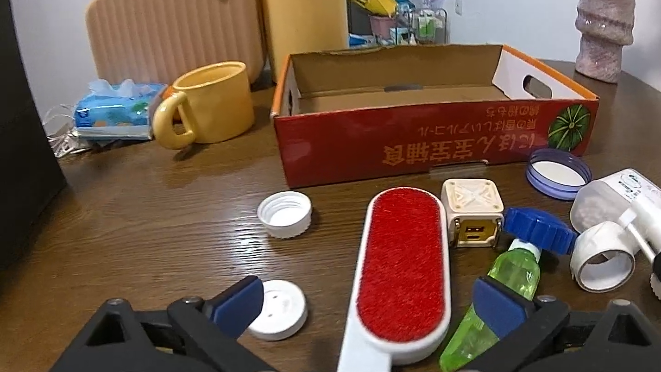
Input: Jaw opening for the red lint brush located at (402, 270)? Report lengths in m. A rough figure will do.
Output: 0.05
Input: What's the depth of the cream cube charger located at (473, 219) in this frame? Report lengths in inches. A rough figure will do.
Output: 9
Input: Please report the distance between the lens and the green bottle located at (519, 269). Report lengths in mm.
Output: 184
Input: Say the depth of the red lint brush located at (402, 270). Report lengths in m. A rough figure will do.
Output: 0.19
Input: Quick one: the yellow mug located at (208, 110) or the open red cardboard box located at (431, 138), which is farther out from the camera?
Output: yellow mug
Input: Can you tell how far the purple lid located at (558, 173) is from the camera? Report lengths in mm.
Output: 309
